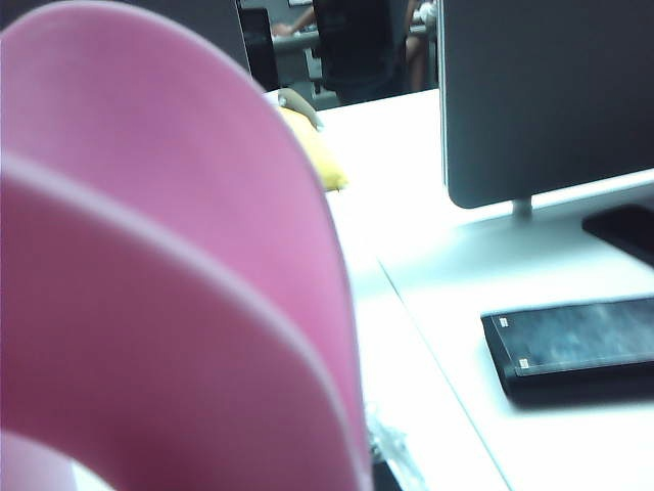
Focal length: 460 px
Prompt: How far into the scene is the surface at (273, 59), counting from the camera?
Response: 297.5 cm

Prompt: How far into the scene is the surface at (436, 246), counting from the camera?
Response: 54.9 cm

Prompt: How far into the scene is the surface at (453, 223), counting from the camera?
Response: 59.2 cm

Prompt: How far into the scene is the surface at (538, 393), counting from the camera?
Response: 34.2 cm

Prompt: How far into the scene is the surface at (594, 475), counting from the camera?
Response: 28.3 cm

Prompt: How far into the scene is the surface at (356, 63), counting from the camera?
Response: 303.9 cm

